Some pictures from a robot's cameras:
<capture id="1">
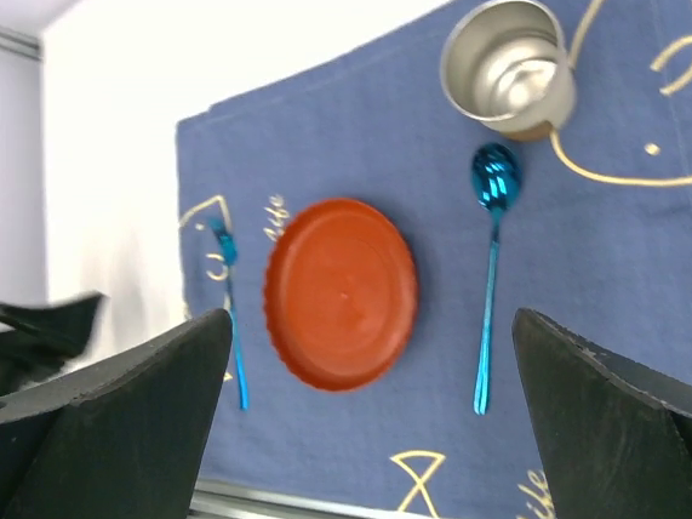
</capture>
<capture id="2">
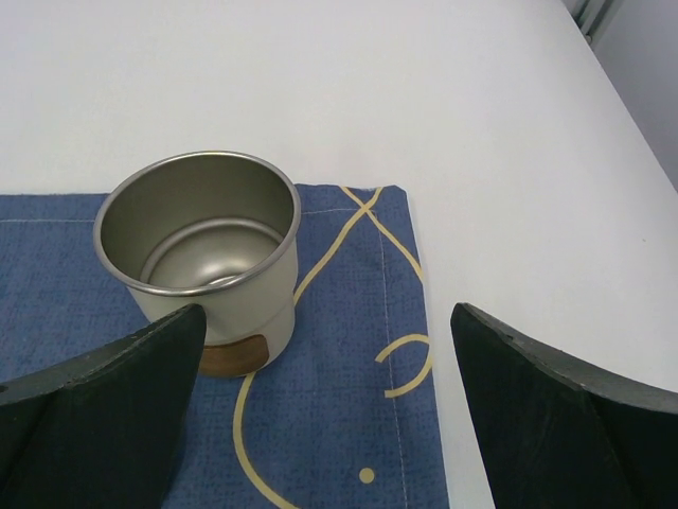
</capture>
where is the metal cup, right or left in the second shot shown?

left

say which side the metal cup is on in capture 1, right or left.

right

